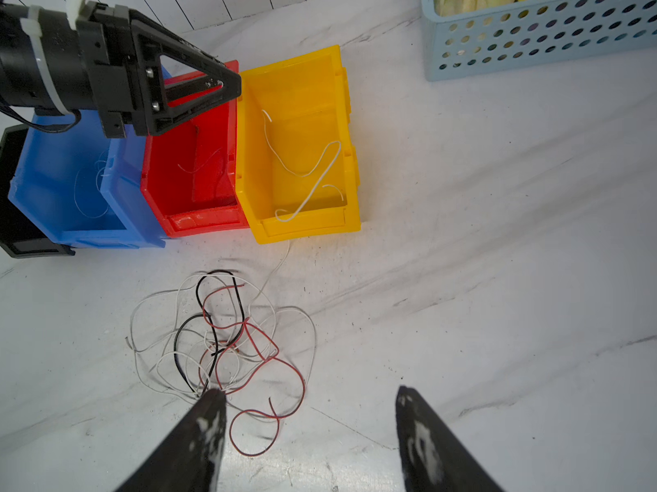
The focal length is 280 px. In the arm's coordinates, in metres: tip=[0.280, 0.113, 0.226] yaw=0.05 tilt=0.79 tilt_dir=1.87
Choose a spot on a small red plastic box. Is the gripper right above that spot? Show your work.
Small red plastic box: at (191, 156)
Going straight down, the gripper lands at: (359, 358)
Error right in the picture ≈ -0.229 m
Error up in the picture ≈ 0.251 m
Picture right, in the arm's axes = (cos(yaw), sin(yaw)) = (cos(0.05), sin(0.05)) = (0.999, 0.050)
Picture up, in the arm's axes = (-sin(yaw), cos(yaw)) = (-0.050, 0.999)
Move = error right · picture right + error up · picture up = -0.229 · (0.999, 0.050) + 0.251 · (-0.050, 0.999) = (-0.241, 0.239) m
New position = tip + move = (0.280, 0.113) + (-0.241, 0.239) = (0.039, 0.352) m
Length of the move = √((-0.241)² + 0.239²) = 0.339 m
Lined up (within 0.02 m)? 0.339 ≥ 0.02, so no
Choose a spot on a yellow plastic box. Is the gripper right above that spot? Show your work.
Yellow plastic box: at (298, 89)
Going straight down, the gripper lands at: (359, 358)
Error right in the picture ≈ -0.056 m
Error up in the picture ≈ 0.283 m
Picture right, in the arm's axes = (cos(yaw), sin(yaw)) = (cos(0.05), sin(0.05)) = (0.999, 0.050)
Picture up, in the arm's axes = (-sin(yaw), cos(yaw)) = (-0.050, 0.999)
Move = error right · picture right + error up · picture up = -0.056 · (0.999, 0.050) + 0.283 · (-0.050, 0.999) = (-0.070, 0.280) m
New position = tip + move = (0.280, 0.113) + (-0.070, 0.280) = (0.210, 0.393) m
Length of the move = √((-0.070)² + 0.280²) = 0.289 m
Lined up (within 0.02 m)? 0.289 ≥ 0.02, so no
